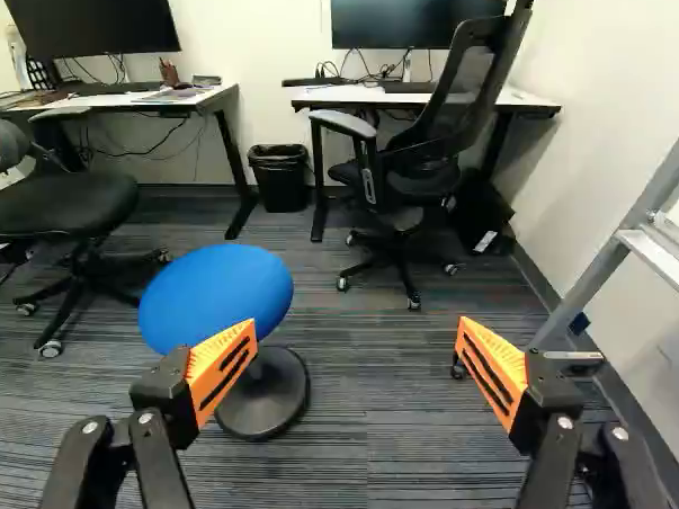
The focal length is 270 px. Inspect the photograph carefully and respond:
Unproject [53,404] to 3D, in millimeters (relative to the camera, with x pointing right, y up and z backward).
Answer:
(-1042, -547, -953)

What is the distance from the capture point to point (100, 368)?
106.4 centimetres

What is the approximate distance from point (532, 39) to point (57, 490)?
2.173 m

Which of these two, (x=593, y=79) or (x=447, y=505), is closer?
(x=447, y=505)

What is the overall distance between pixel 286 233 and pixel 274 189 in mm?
331

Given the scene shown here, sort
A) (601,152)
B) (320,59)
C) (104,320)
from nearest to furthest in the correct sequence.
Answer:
(601,152), (104,320), (320,59)

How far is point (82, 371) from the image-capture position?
1059mm

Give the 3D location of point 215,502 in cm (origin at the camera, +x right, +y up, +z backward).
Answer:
(-35.6, -71.3, -73.6)

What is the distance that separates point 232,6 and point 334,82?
2.117ft

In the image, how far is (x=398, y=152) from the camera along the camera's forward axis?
0.876 meters

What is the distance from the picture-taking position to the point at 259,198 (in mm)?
2146

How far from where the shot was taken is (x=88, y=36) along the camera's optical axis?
142.9cm

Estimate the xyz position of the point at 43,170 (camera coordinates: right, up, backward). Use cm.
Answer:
(-127.7, 36.2, -118.0)

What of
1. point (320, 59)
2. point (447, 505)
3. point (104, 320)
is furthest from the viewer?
point (320, 59)

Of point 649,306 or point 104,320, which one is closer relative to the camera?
point 649,306

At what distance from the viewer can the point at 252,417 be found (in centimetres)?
83.0

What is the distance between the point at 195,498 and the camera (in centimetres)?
74.4

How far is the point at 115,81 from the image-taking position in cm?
172.0

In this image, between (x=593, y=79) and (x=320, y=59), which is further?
(x=320, y=59)

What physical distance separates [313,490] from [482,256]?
4.652ft

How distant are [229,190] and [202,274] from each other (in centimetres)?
180.0

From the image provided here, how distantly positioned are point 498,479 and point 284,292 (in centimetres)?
86.0

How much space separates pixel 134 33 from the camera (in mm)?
1422
